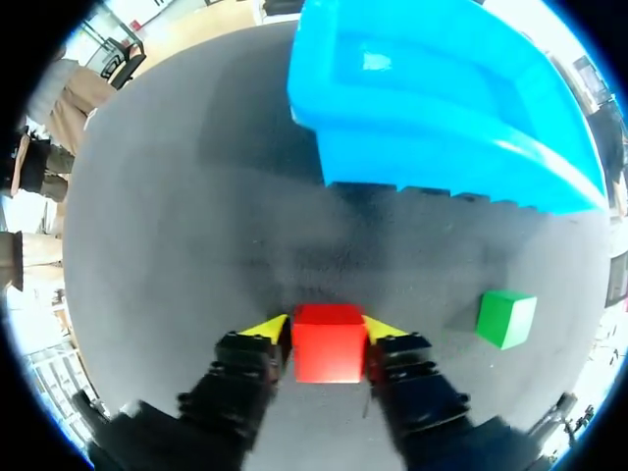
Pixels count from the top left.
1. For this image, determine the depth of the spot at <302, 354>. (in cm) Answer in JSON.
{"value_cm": 7.6}
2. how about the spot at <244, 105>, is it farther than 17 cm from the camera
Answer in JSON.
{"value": false}
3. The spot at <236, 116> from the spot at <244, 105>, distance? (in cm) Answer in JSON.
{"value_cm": 1.0}
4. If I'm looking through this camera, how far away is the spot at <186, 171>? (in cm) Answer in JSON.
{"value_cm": 10.7}
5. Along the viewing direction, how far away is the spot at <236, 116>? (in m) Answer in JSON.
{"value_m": 0.108}
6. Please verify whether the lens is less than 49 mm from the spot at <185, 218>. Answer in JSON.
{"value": false}
